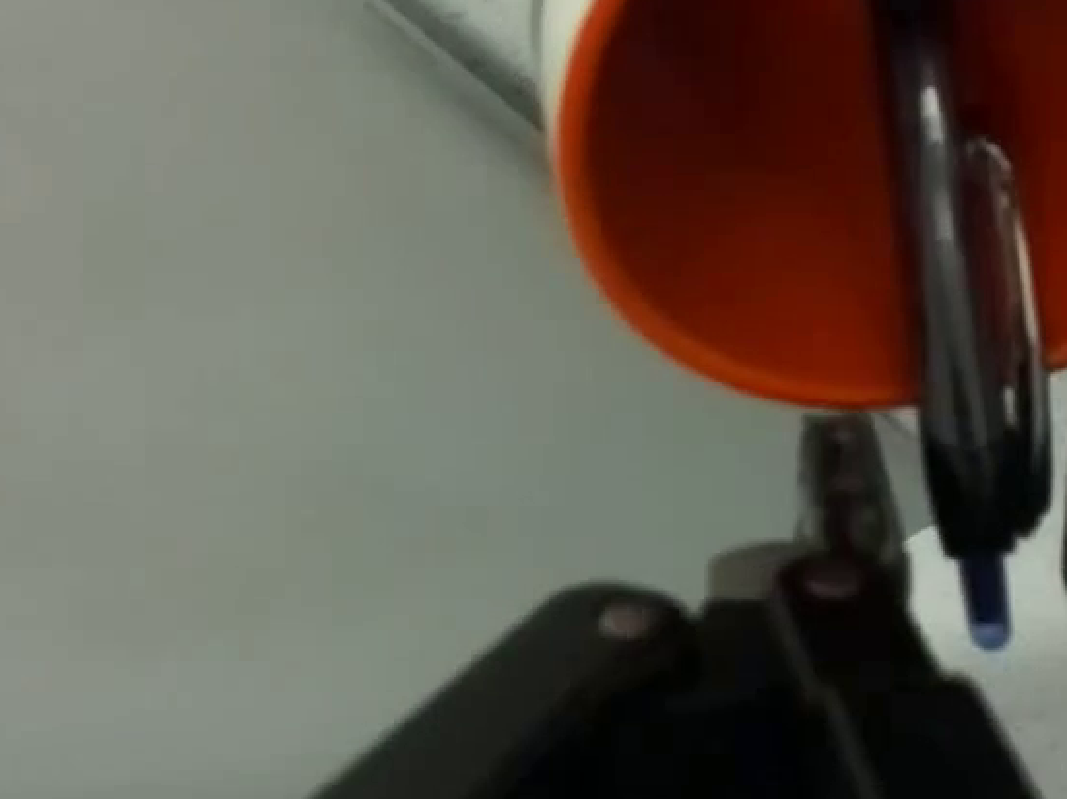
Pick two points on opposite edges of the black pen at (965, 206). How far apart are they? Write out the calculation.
Physical size ≈ 1.4 cm
Edges: (899, 215), (1018, 199)
Apparent size = √((1018 - 899)² + (215 - 199)²) = 120 px
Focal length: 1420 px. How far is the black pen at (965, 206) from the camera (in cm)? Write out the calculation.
Distance from the camera = focal length · physical size / apparent size = 1420 · 1.4 / 120 = 16.6 cm
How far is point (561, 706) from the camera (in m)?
0.11
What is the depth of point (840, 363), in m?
0.16
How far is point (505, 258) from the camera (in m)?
0.25
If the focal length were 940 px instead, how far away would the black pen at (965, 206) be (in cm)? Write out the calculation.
Distance from the camera = focal length · physical size / apparent size = 940 · 1.4 / 120 = 11.0 cm
